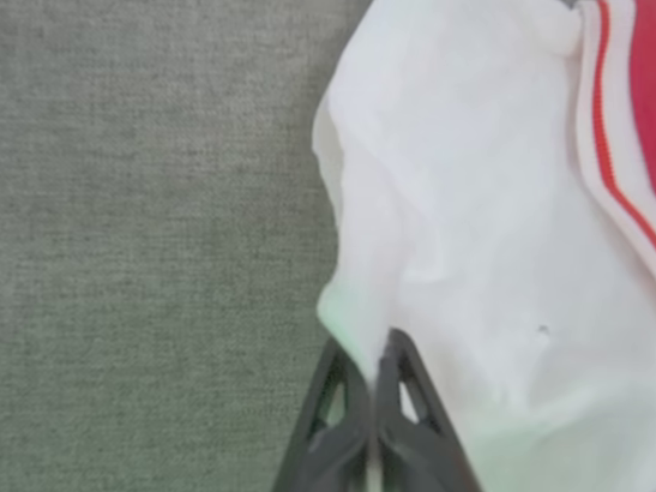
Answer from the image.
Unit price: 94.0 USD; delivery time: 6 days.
Estimate the distance between the camera and the surface at (558, 147). In millimeters, please. No need to be exact.
Answer: Approximately 131 millimetres.
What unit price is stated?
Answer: 94.0 USD
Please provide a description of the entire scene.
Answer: A dark gripper at the bottom of the view is holding the edge of a thin, white, translucent material that resembles a bag or cloth. The material lies over a grey-green woven surface. Part of a red and white item with a red stripe is visible at the upper right.
I'd like the distance from the camera to the point @ (485, 237). In millimeters, please. No need to be exact.
Answer: Approximately 125 millimetres.
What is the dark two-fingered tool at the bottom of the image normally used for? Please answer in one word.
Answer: Grasping
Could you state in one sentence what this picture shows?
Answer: The picture shows a close view of dark gripper fingers pinching a thin white sheet-like material above a grey woven surface.
How long would a straight line from the surface at (256, 373) to the point @ (485, 237) be, in millimeters? No need to be exact.
Answer: Approximately 59 millimetres.
